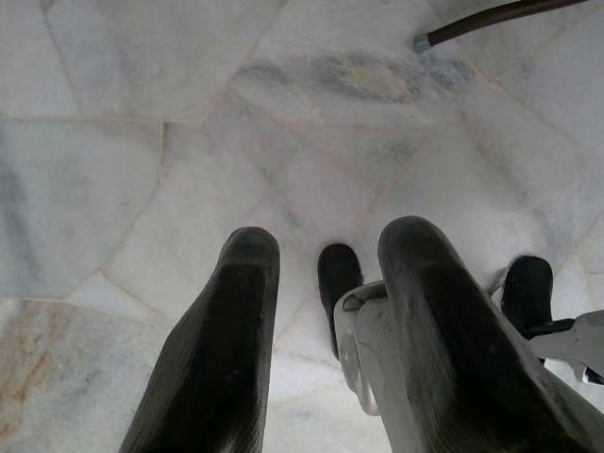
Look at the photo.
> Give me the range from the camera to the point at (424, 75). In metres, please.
0.631 m
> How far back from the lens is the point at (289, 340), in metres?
0.637 m
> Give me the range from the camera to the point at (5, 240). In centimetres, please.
65.2 cm
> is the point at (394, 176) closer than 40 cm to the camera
no
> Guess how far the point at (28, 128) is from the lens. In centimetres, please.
65.1 cm
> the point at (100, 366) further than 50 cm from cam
yes
